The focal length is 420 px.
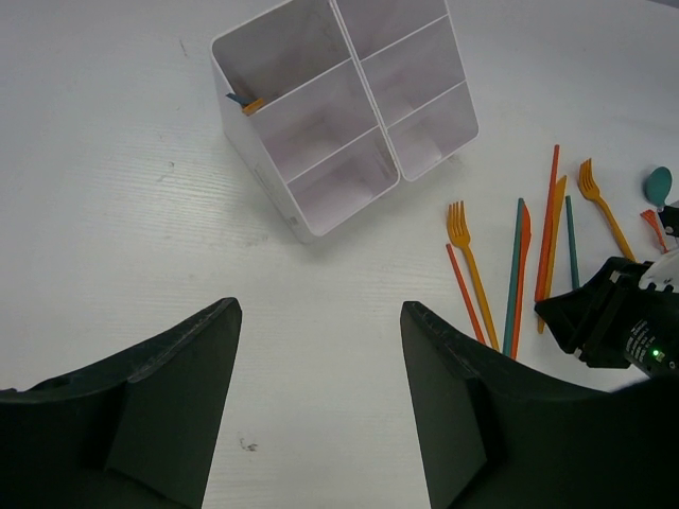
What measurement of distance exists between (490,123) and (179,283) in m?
0.37

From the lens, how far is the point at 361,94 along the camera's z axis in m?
0.33

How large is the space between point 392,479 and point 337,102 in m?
0.36

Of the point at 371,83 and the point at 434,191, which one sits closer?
the point at 371,83

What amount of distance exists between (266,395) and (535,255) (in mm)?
325

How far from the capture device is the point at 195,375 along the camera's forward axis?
0.11m

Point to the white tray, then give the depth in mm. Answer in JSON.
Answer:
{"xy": [340, 175], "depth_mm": 410}

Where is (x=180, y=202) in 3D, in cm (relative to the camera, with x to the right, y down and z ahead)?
(-14.2, -5.4, 38.0)

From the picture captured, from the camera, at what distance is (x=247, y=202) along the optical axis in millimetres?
394

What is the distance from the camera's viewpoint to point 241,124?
1.021 ft

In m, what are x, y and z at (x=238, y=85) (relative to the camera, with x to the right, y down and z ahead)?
(-0.079, -0.142, 0.334)

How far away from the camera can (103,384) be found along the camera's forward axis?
7.4cm

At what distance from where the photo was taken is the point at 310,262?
0.40 metres

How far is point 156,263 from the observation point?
0.37 m

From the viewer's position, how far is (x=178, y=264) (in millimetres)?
375

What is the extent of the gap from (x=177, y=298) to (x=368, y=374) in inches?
7.62

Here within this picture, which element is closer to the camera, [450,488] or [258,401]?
[450,488]

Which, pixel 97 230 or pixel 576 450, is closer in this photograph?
pixel 576 450
